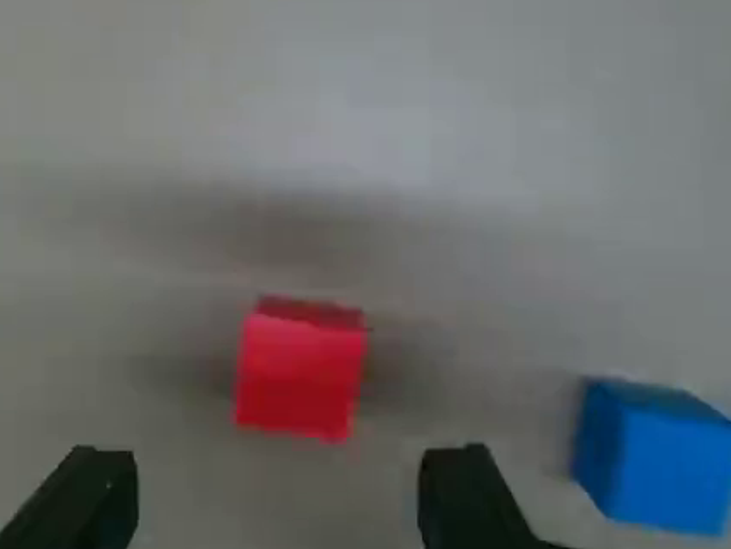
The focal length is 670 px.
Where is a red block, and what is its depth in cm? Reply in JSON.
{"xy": [302, 361], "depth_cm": 27.4}
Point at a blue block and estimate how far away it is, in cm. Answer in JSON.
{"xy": [659, 455], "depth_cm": 27.2}
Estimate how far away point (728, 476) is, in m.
0.272
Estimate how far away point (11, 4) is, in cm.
30.0
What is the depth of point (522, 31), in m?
0.297
